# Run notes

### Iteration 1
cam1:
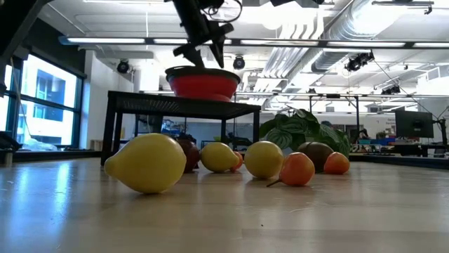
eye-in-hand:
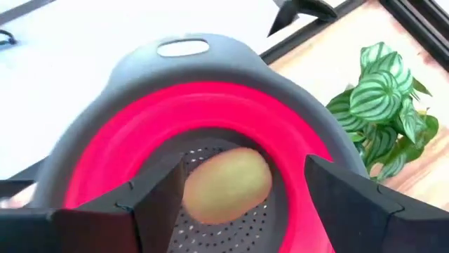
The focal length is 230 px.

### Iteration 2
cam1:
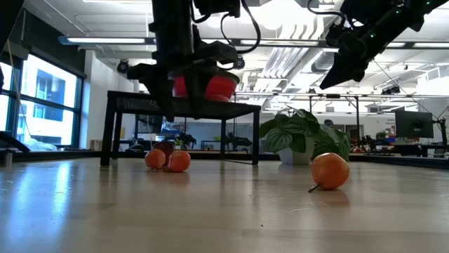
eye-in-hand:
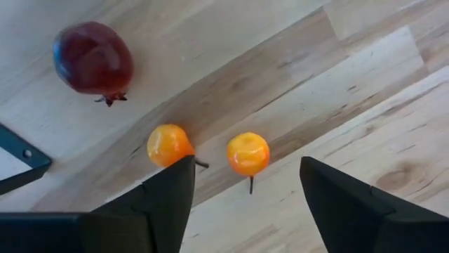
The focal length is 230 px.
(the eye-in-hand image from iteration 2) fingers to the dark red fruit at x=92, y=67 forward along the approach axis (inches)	1.9
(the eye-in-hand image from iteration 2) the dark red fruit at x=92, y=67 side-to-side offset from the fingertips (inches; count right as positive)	-3.7
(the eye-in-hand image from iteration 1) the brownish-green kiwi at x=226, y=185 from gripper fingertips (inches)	2.3
